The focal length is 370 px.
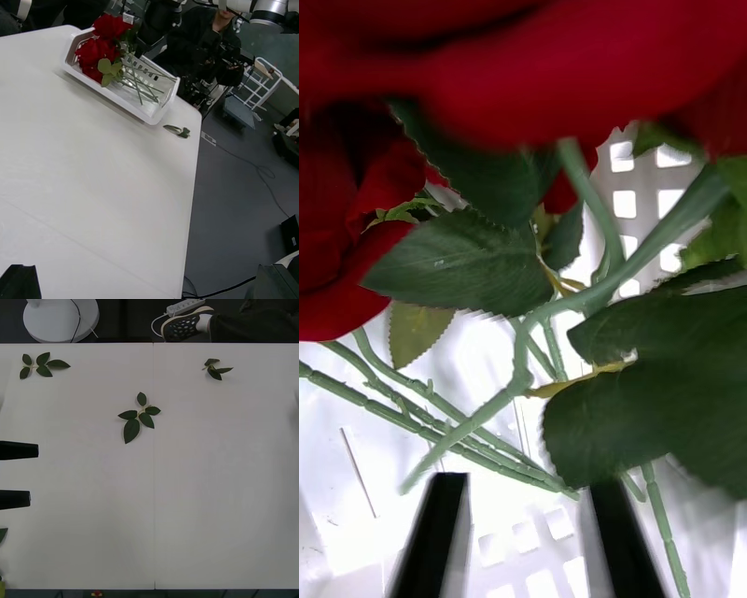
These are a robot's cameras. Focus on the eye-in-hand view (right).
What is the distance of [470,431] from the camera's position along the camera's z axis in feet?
0.796

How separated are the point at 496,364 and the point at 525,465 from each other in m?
0.085

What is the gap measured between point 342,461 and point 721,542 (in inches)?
8.78

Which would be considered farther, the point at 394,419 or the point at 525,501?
the point at 525,501

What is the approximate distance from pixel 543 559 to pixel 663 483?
0.308 feet

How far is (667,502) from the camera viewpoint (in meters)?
0.229

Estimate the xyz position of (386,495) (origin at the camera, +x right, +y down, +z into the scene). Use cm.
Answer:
(-8.7, 12.8, 24.0)

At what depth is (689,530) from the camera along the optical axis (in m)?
0.217

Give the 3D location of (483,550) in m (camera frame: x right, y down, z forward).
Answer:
(-0.024, 0.173, 0.251)

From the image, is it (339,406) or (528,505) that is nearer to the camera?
(339,406)

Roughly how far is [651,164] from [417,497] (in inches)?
9.82

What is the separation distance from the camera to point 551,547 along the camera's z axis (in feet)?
0.809

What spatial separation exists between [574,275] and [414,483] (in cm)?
17.3

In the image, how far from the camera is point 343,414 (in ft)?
0.712

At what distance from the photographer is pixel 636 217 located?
0.197m

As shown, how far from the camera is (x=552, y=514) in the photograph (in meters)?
0.267

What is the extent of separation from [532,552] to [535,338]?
0.146 meters

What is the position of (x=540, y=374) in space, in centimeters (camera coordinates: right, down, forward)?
(1.5, 5.0, 24.4)

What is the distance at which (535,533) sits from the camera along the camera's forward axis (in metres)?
0.256

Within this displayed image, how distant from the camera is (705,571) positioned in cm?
21.3

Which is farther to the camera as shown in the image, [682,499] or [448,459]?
[448,459]
